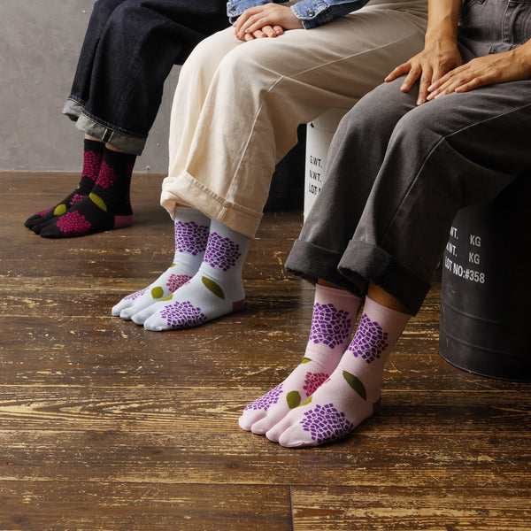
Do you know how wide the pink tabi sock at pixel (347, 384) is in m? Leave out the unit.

0.09

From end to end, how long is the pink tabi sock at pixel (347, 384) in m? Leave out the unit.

0.27

